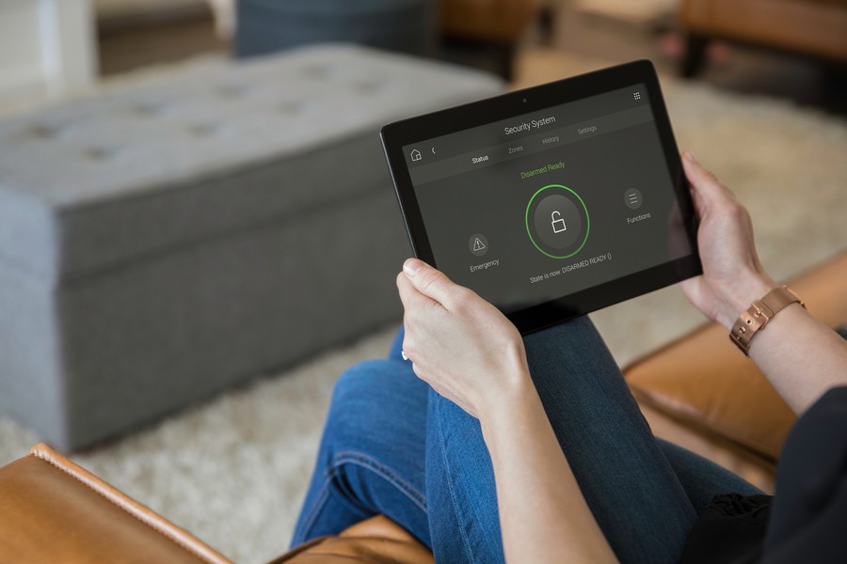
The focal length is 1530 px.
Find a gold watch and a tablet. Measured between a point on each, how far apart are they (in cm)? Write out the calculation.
Gold watch: at (760, 316), depth ≈ 118.3 cm
Tablet: at (551, 195), depth ≈ 118.2 cm
Difference in the image plane ≈ 18.7 cm
Depth difference = 118.3 - 118.2 = 0.1 cm
Distance = sqrt(difference in the image plane^2 + depth difference^2) = sqrt(18.7^2 + 0.1^2) = 18.7 cm
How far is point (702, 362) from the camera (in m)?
1.41
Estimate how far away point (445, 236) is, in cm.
113.7
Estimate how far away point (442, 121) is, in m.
1.16
